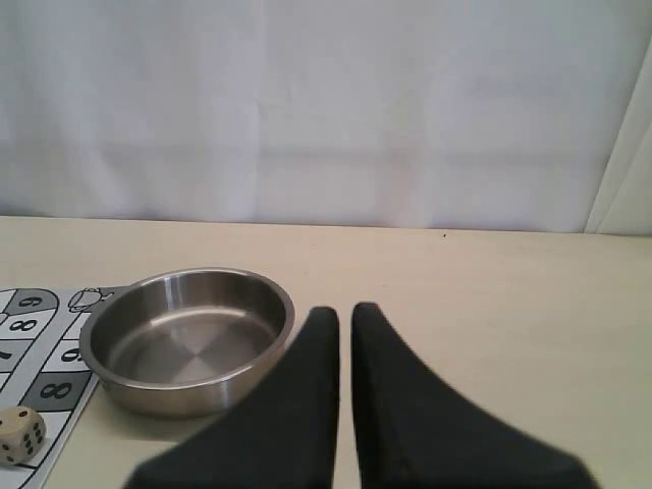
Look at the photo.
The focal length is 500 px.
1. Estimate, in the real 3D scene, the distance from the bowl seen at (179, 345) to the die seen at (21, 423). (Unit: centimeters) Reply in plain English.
Between the bowl seen at (179, 345) and the die seen at (21, 423), the distance is 14.5 cm.
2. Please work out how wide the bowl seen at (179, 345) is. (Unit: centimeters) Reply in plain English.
The estimated width of the bowl seen at (179, 345) is 16.4 cm.
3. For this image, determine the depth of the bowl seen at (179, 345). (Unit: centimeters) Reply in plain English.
The bowl seen at (179, 345) lies at roughly 47.7 cm from the camera.
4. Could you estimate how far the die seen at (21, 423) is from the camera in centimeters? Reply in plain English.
The die seen at (21, 423) is at a depth of 35.5 cm.
